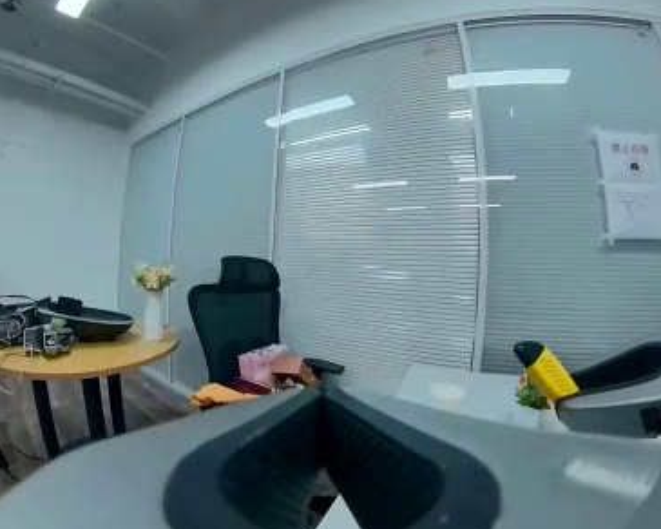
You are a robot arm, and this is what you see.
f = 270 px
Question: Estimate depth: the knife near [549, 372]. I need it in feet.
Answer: about 0.6 ft

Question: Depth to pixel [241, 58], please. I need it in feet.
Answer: about 5.4 ft

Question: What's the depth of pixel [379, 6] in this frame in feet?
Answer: about 3.9 ft

